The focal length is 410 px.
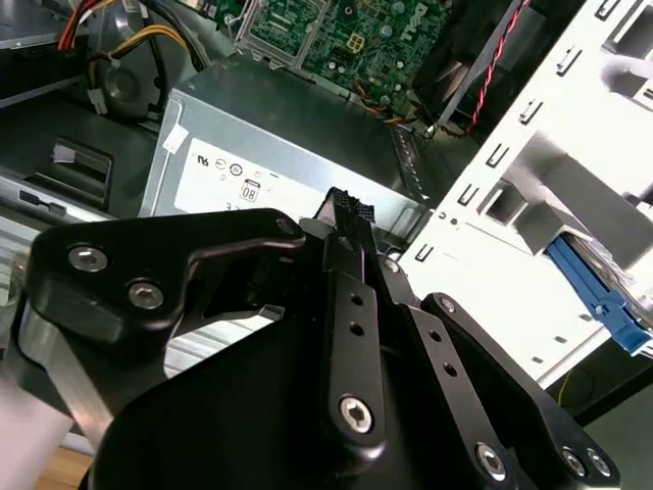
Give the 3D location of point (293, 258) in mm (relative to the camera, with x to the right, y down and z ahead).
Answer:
(-9, 4, 110)

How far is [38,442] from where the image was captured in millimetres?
358

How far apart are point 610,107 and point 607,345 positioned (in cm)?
160.8

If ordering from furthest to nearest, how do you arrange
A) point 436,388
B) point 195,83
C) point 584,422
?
point 584,422
point 195,83
point 436,388

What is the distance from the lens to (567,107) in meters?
0.328

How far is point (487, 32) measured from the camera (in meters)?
0.189

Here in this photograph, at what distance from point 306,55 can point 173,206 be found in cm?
16.2

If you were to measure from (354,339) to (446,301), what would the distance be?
0.051 m

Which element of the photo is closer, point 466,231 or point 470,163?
point 470,163

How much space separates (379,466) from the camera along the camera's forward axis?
6.4 cm

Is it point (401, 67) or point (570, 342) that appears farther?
point (570, 342)

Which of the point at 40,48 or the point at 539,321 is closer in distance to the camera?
the point at 40,48

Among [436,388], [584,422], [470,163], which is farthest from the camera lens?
[584,422]

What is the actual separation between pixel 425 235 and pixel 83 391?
169mm

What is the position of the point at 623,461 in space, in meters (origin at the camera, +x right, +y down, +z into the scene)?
(1.247, 0.914, 1.668)

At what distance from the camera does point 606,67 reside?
0.310 m

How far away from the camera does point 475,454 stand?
65mm

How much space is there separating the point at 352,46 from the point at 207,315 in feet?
0.837

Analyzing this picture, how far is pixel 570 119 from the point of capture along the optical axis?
333mm

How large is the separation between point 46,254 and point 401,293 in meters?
0.084

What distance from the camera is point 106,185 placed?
0.713 ft

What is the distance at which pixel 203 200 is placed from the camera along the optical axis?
0.218 metres

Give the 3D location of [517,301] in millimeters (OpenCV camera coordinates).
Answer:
(215, 66, 447)
